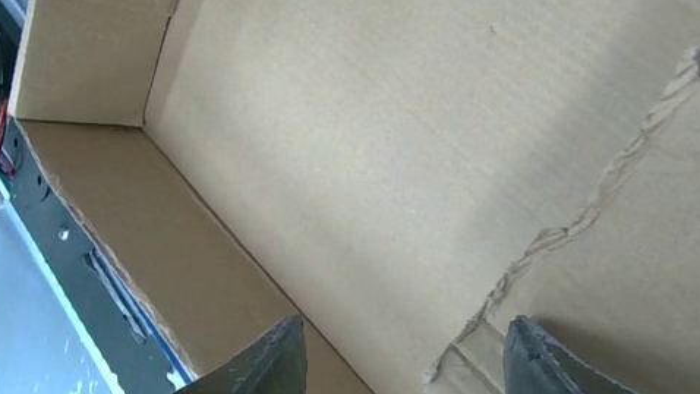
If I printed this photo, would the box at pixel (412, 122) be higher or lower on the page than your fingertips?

Higher.

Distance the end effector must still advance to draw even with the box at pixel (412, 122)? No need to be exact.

4 inches.

